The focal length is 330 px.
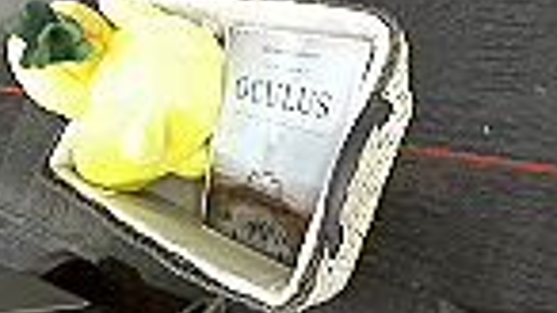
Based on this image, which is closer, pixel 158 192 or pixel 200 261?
pixel 200 261

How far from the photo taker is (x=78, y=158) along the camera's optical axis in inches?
15.91

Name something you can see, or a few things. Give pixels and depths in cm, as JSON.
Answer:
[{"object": "basket", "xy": [371, 188], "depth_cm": 37.3}]

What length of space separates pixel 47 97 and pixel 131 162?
0.11m

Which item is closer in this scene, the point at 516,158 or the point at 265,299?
the point at 265,299

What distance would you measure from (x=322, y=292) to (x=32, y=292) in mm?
338

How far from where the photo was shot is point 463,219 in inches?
15.45

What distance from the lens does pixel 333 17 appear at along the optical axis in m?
0.32

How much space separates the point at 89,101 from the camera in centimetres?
36.6

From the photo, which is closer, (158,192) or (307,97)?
(307,97)

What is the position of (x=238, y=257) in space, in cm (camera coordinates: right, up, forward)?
(-4.4, -11.2, 36.9)

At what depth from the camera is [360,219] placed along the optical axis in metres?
0.37

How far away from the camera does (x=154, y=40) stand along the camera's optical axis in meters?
0.36

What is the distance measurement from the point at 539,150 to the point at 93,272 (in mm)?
656

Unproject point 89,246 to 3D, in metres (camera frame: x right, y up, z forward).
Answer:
(-0.344, -0.164, 0.600)

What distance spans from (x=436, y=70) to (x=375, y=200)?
0.631 ft

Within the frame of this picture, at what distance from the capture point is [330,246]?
28.0cm

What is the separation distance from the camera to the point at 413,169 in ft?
1.39
